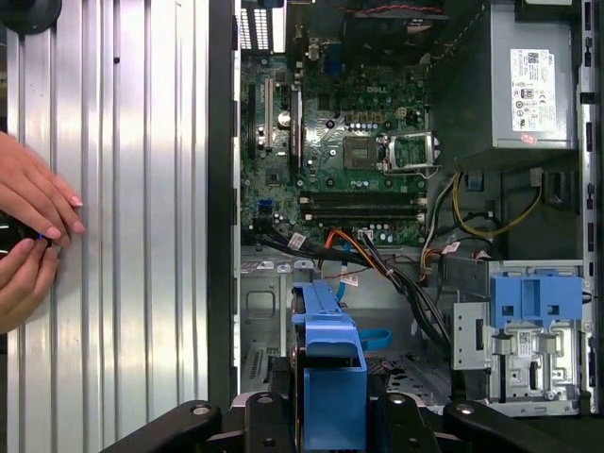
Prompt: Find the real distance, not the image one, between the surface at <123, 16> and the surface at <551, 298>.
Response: 601 mm.

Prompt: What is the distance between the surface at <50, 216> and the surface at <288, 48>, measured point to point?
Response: 355 mm.

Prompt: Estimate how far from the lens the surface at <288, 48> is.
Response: 467 mm.

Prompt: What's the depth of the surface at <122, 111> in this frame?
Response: 490 mm.

